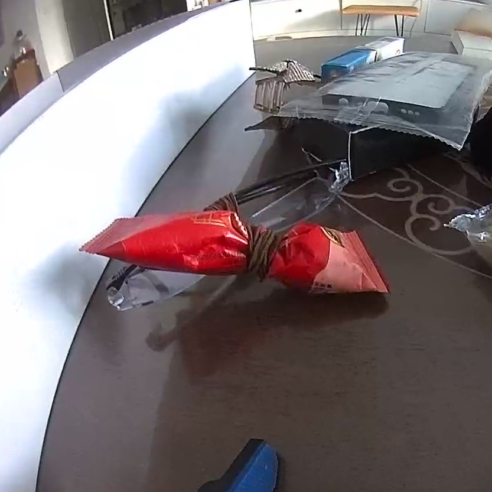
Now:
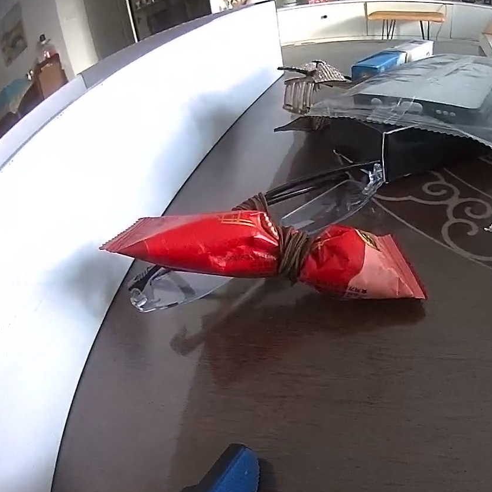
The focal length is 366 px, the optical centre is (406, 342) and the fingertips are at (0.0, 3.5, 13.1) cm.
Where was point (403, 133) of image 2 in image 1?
[368, 132]
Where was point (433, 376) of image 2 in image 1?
[397, 366]
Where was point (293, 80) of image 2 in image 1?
[264, 79]
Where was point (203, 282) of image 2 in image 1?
[177, 280]
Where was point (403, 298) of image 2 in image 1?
[367, 292]
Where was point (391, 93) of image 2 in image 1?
[358, 93]
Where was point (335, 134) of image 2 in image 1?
[303, 134]
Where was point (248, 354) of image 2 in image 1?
[221, 348]
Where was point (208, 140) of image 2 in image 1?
[180, 138]
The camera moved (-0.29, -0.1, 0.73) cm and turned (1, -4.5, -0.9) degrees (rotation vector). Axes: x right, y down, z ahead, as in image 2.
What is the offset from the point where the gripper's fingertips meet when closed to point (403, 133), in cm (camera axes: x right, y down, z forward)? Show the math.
Match in image 1: (368, 132)
Lens distortion: too large to triangulate
Estimated depth ≈ 17.5 cm
Right of the camera ≈ -0.2 cm
Down from the camera ≈ -11.4 cm
From the fingertips = (right, down, depth) − fingertips = (-0.2, -11.4, 17.5) − (0.0, 3.5, 13.1) = (-0.2, -14.9, 4.4) cm
Is that point where the fingertips would close? no
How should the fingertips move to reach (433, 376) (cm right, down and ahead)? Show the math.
Match in image 1: (397, 366)
Lens distortion: small
Without the rotation = (397, 366) rotated by (-1, 4.5, 0.9) degrees = (425, 373)
Shift in x = 425 − 433 = -8 px, too small to triangulate
Estimated depth ≈ 13.7 cm
Right of the camera = (x − centre x) × depth / focal length = (433 − 406) × 13.7 / 366 = 1.0 cm
Down from the camera = (y − centre y) × depth / focal length = (376 − 342) × 13.7 / 366 = 1.3 cm
From the fingertips = (right, down, depth) − fingertips = (1.0, 1.3, 13.7) − (0.0, 3.5, 13.1) = (1.0, -2.2, 0.6) cm
Is that point where the fingertips would close? no
